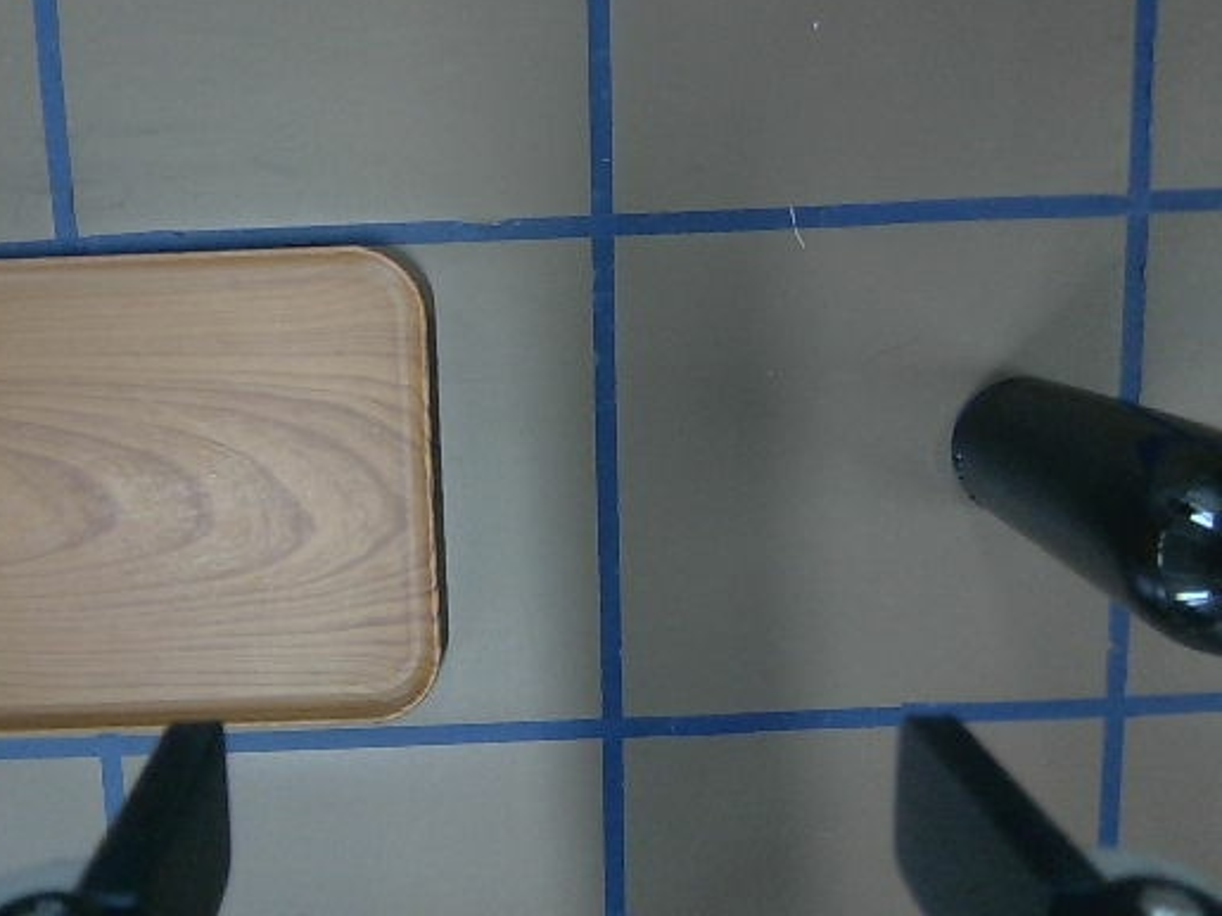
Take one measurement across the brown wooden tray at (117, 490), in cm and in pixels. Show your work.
Actual size ≈ 22.2 cm
Opposite edges: (84, 260), (102, 725)
Size in the image = √((102 - 84)² + (725 - 260)²) = 465 px
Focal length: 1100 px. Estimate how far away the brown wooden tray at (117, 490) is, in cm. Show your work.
Depth = focal length · actual size / size in the image = 1100 · 22.2 / 465 = 52.5 cm
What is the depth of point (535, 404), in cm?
50.8
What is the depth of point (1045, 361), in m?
0.507
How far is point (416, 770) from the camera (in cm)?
53.1
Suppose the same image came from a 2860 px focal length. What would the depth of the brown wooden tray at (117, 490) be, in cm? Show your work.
Depth = focal length · actual size / size in the image = 2860 · 22.2 / 465 = 136.5 cm
